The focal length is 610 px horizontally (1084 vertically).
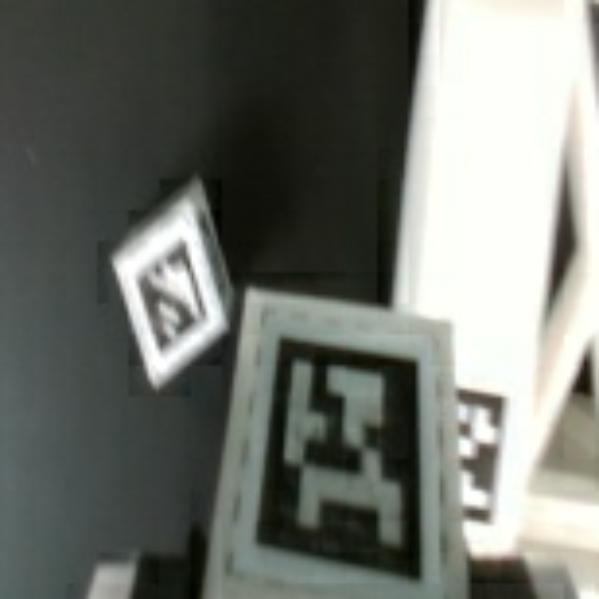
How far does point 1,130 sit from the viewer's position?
24.1 centimetres

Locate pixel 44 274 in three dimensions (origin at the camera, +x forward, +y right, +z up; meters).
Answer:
(0.250, -0.104, 0.006)

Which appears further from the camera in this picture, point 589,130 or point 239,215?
point 239,215

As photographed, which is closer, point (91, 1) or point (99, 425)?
point (91, 1)

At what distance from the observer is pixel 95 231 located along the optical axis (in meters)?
0.248

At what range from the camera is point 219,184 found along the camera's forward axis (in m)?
0.247

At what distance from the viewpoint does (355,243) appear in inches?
9.94

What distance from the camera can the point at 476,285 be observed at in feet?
0.509

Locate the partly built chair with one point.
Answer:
(550, 208)

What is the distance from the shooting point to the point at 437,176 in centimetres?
15.2

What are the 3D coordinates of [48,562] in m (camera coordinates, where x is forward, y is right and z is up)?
(0.270, -0.110, -0.065)

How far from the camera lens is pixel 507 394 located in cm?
15.8

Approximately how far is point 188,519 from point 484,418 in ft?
0.495

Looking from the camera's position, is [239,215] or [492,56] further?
[239,215]

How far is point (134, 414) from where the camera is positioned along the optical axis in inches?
10.28

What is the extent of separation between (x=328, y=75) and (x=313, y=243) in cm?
3.9

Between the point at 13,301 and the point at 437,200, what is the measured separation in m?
0.182
